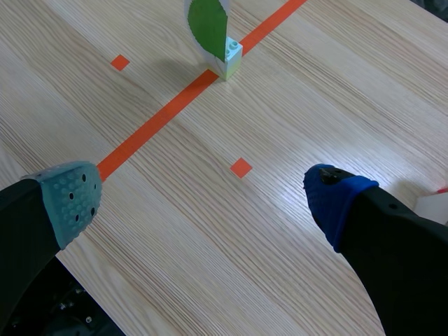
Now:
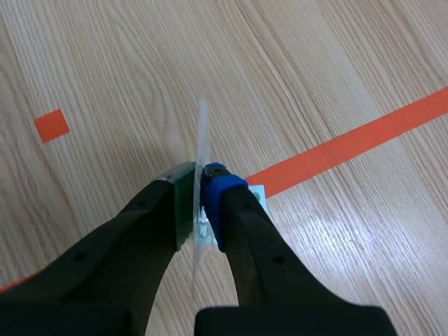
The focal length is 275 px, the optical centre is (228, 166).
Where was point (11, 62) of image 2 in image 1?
[85, 42]
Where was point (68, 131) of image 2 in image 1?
[129, 62]
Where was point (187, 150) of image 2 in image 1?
[193, 50]
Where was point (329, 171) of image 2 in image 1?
[266, 37]
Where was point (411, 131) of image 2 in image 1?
[300, 7]
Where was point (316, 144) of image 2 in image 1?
[254, 27]
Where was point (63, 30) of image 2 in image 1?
[102, 20]
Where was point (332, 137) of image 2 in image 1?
[261, 22]
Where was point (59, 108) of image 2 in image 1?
[119, 54]
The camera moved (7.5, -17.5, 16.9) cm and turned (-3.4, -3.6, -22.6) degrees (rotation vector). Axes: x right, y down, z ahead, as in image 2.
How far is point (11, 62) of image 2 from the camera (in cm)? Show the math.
In image 1: (85, 42)
Lens distortion: small
Without the rotation = (85, 42) rotated by (3.4, 3.6, 22.6) degrees = (163, -18)
Parallax in x = 163 - 11 = 152 px
Pixels from centre = 163 - 228 = -65 px
Depth = (focal length × move right - pixels from centre × move ahead) / parallax = (275 × 7.5 - (-65) × 16.9) / 152 = (2062.5 - (-1098.5)) / 152 = 3161 / 152 = 20.8 cm
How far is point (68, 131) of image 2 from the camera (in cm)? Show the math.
In image 1: (129, 62)
Lens distortion: small
Without the rotation = (129, 62) rotated by (3.4, 3.6, 22.6) degrees = (196, 18)
Parallax in x = 196 - 68 = 128 px
Pixels from centre = 196 - 228 = -32 px
Depth = (focal length × move right - pixels from centre × move ahead) / parallax = (275 × 7.5 - (-32) × 16.9) / 128 = (2062.5 - (-540.8)) / 128 = 2603.3 / 128 = 20.3 cm
